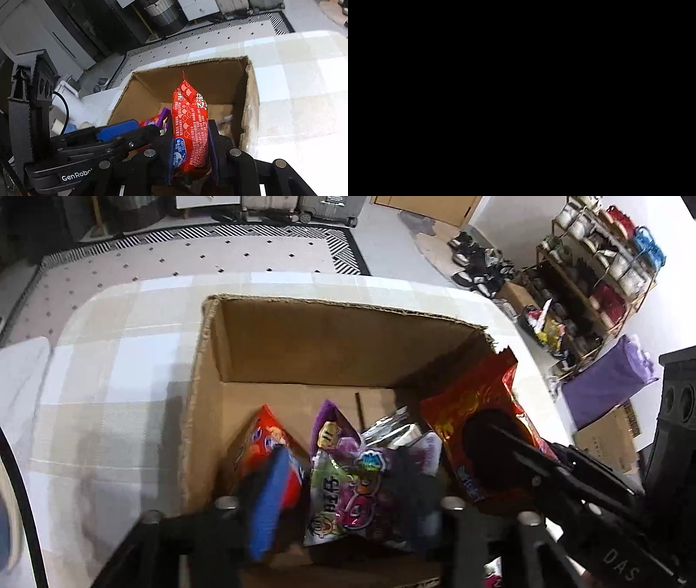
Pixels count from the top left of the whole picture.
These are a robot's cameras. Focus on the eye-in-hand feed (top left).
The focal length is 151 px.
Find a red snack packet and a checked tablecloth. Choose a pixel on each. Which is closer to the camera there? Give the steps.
Red snack packet: pixel (190, 123), depth ≈ 11.0 cm
Checked tablecloth: pixel (307, 89), depth ≈ 20.9 cm
Depths: 11.0 < 20.9
Answer: red snack packet
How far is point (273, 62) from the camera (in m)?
0.279
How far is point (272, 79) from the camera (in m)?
0.257
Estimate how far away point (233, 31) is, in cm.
128.4
